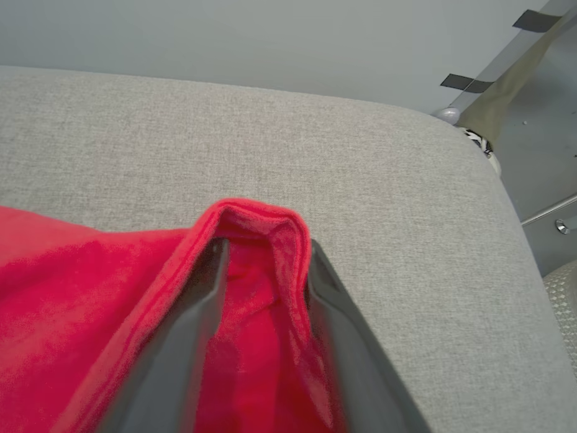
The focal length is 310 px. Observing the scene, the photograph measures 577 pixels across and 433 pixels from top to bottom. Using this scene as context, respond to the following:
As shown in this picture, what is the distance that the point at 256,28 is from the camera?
13.28 inches

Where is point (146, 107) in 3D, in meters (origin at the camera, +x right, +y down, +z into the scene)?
(-0.103, -0.080, 0.212)

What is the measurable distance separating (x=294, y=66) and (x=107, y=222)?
31.2cm

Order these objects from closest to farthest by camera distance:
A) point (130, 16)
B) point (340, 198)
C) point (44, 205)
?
point (44, 205) < point (340, 198) < point (130, 16)

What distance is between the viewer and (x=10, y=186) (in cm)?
15.7

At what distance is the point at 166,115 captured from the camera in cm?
21.6

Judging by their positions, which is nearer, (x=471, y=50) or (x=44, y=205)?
(x=44, y=205)

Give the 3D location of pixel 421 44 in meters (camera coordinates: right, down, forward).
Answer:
(0.152, -0.198, 0.365)

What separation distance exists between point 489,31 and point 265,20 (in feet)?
0.811

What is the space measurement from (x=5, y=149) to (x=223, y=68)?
276 mm

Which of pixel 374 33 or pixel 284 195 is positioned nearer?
pixel 284 195

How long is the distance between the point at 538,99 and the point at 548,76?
197mm

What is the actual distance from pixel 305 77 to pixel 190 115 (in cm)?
23.1

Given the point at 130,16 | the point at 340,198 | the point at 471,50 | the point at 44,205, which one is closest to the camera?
the point at 44,205

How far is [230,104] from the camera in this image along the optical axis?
217 millimetres

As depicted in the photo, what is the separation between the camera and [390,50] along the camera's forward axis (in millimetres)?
370

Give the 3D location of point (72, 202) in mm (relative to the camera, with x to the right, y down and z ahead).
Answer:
(-126, -8, 165)

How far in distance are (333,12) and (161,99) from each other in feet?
0.728

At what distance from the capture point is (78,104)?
0.200m

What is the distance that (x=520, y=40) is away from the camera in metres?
0.363

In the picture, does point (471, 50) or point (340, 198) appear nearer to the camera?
point (340, 198)

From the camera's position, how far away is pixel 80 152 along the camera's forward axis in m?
0.183

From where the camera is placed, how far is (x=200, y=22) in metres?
0.327
